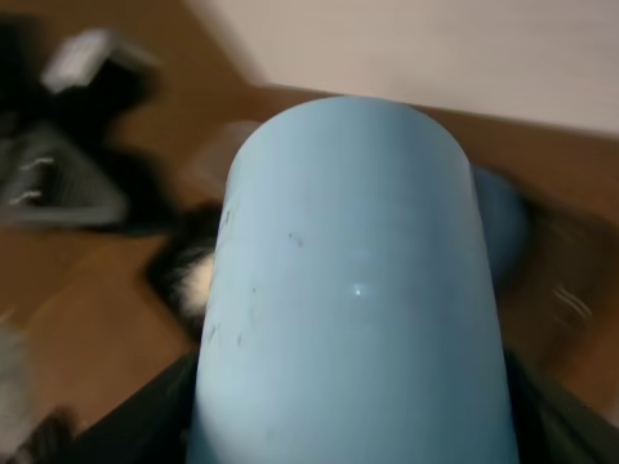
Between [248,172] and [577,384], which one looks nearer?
[248,172]

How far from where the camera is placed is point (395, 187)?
78 mm

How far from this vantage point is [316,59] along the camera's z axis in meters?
0.764

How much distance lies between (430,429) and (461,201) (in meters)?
0.046

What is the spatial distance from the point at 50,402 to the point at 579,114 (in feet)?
2.983

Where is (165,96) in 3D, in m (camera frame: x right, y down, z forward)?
(-0.332, -0.317, 0.997)

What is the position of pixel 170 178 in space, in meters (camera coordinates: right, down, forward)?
(-0.318, -0.124, 0.992)

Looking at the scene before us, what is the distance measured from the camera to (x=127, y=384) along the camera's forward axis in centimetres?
65.1

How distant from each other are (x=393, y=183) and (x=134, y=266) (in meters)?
0.840

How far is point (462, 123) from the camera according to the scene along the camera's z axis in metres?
0.577

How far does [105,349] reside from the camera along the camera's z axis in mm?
736

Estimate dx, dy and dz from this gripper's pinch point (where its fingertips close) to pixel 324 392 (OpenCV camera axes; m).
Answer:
(-0.005, -0.010, -0.031)

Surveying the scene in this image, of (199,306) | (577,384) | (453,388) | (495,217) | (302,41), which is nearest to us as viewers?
(453,388)

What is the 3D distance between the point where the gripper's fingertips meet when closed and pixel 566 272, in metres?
0.376

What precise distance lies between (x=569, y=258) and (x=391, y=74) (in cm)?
40.0

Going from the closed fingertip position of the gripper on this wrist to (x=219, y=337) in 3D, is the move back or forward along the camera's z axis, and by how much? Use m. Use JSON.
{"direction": "back", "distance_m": 0.018}

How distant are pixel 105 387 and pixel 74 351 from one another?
0.505 feet

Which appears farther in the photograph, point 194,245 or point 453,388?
point 194,245

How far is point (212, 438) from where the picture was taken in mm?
70

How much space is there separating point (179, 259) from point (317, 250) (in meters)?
0.732

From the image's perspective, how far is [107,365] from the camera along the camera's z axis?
705 millimetres

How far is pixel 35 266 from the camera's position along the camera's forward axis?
0.945 meters

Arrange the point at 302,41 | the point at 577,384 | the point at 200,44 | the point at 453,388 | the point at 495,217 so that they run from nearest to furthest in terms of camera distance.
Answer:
the point at 453,388
the point at 577,384
the point at 495,217
the point at 302,41
the point at 200,44

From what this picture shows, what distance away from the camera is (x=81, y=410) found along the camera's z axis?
0.678 m

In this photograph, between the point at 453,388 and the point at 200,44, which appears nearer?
the point at 453,388

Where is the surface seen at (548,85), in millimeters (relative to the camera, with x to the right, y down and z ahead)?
(281, -172, 468)

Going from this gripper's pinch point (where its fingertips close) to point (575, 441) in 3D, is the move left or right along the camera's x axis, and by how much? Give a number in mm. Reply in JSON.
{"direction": "right", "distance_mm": 31}
